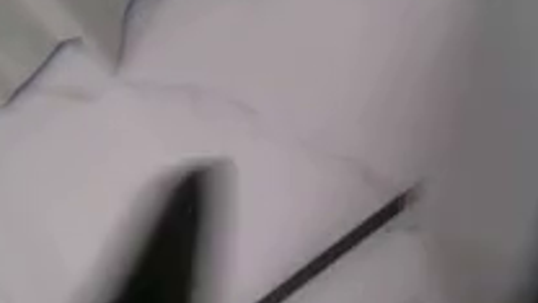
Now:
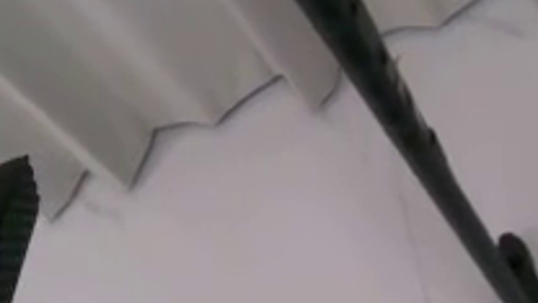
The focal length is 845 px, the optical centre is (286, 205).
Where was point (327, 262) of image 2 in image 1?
out of view
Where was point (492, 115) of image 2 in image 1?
[77, 184]
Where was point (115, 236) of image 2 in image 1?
out of view
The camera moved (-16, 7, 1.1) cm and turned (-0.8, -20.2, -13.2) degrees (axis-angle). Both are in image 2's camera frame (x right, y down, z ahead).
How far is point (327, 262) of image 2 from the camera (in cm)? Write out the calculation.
In image 1: out of view, so can't triangulate
Estimated depth ~ 128.7 cm
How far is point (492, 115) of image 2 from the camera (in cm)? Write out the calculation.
In image 1: (77, 184)
Lens distortion: small
With the camera's turn undone = (77, 184) rotated by (0.8, 20.2, 13.2) degrees = (388, 161)
Disparity in x = 388 - 492 = -104 px
Pixels from centre = 388 - 286 = 102 px
Depth = (focal length * move right - pixels from centre * move ahead) / disparity = (845 * (-16) - 102 * 1.1) / (-104) = (-13520 - 112.2) / (-104) = -13632.2 / (-104) = 131.1 cm
